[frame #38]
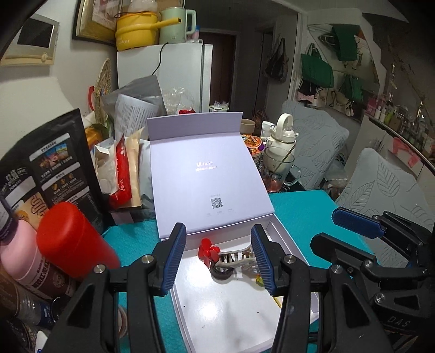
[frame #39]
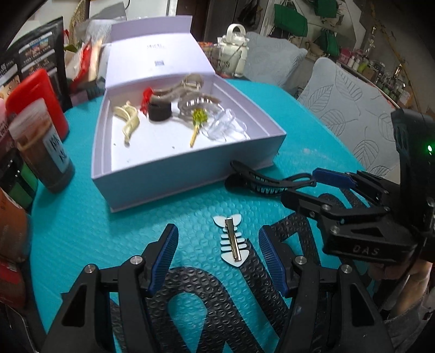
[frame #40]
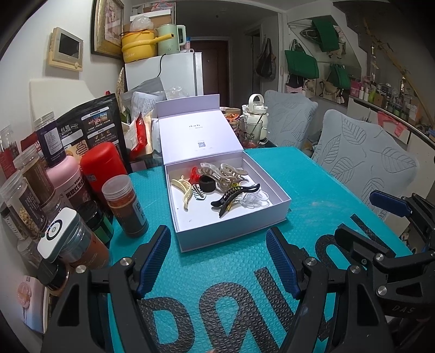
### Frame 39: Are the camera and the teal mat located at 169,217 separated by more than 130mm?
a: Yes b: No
a

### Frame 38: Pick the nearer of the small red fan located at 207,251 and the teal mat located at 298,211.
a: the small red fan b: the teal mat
a

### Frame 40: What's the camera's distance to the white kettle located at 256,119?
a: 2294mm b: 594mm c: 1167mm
b

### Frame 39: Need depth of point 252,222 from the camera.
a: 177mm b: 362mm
a

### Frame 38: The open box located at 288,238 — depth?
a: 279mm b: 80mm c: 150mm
a

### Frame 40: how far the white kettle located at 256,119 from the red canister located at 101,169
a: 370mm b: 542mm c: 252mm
b

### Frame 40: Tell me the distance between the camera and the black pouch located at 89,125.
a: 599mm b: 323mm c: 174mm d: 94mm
b

